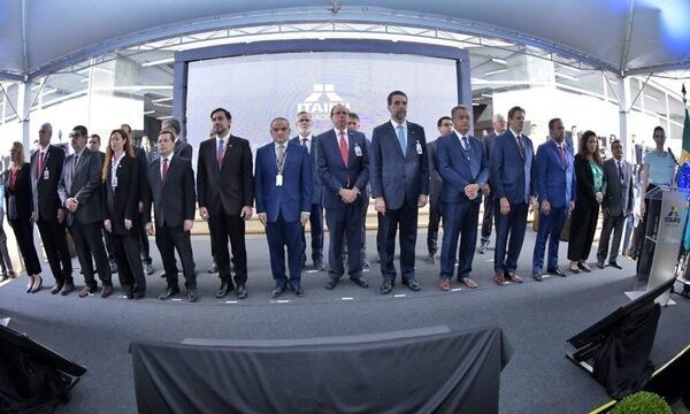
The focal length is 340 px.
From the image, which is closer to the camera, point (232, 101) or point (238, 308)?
point (238, 308)

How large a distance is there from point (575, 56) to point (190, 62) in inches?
218

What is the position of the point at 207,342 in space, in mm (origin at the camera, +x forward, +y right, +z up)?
(1351, -548, -539)

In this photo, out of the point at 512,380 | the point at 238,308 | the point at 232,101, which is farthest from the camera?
the point at 232,101

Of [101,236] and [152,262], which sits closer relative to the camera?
[101,236]

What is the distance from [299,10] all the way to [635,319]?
12.6ft

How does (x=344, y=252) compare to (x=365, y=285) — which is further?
(x=344, y=252)

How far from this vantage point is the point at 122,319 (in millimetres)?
2219

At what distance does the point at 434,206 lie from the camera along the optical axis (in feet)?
11.6

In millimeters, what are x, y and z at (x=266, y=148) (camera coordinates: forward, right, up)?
(2557, -595, 438)

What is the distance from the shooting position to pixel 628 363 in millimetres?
1558

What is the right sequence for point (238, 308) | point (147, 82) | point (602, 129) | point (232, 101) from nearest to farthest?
point (238, 308)
point (232, 101)
point (602, 129)
point (147, 82)

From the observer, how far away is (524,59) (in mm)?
9211

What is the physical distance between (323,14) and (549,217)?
307 centimetres

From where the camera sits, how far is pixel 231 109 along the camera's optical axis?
5535 millimetres

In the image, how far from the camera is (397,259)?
3.34 metres

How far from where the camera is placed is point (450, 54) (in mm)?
5684

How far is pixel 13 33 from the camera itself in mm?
3213

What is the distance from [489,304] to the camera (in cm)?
230

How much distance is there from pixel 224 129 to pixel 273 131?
362 millimetres

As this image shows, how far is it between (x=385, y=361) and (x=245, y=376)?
49 centimetres

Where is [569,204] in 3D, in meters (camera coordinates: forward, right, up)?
(2.99, 1.99, 0.03)

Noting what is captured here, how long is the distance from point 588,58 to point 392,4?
7.75 ft
